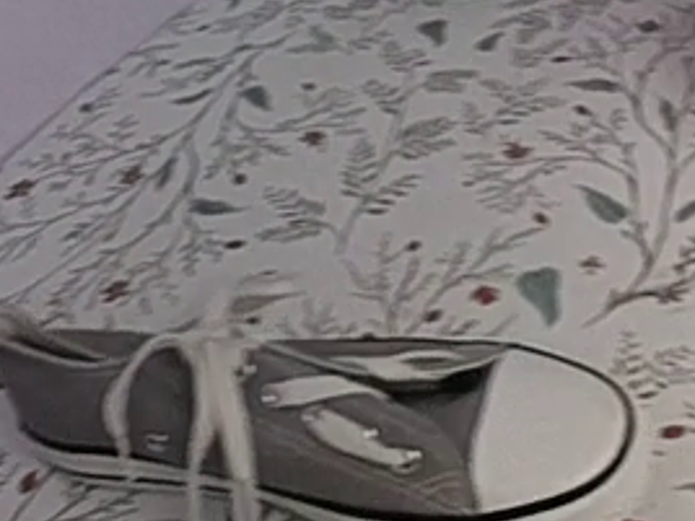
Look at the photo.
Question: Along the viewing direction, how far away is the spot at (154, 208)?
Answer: Maybe 47.1 cm.

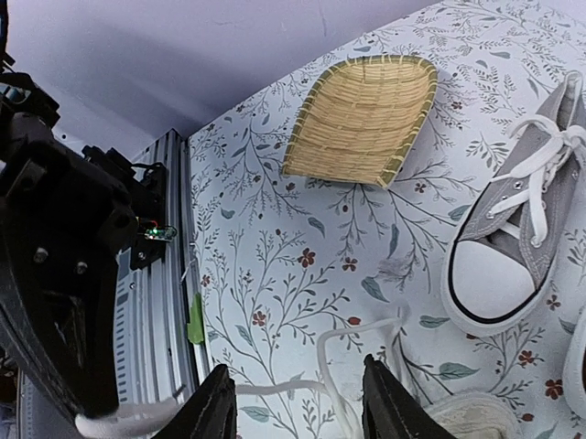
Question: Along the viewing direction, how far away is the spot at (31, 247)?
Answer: Maybe 8.7 cm.

